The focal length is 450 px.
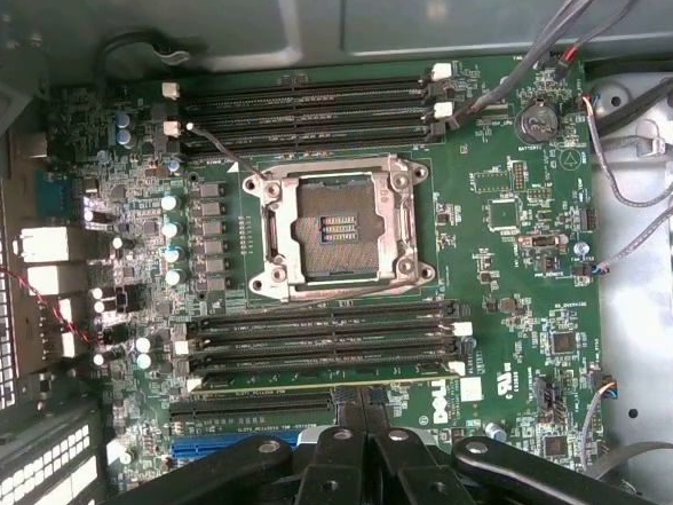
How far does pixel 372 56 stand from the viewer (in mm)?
251

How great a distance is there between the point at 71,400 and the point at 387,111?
242mm

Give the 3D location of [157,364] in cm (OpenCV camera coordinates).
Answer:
(-10.4, 6.5, 25.8)

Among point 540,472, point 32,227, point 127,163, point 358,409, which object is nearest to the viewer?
point 540,472

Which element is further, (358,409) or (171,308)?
(171,308)

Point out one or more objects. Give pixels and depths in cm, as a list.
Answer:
- motherboard [507,266]: 25.7 cm
- ram stick [313,378]: 25.6 cm
- square metal processor socket [341,230]: 25.4 cm

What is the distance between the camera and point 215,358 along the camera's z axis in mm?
254

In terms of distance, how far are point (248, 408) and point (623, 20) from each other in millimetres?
285

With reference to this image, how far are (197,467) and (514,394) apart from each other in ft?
0.70

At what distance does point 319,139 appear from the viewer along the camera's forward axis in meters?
0.26

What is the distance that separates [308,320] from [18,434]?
0.15 m

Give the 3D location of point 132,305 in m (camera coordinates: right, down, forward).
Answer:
(-0.115, 0.030, 0.251)

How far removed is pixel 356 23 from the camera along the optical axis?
219 mm

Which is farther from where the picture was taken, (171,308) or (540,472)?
(171,308)

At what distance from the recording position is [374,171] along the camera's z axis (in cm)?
25.4

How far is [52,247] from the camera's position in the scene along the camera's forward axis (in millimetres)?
229

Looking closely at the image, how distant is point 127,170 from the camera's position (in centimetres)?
25.8

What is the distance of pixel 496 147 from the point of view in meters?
0.26
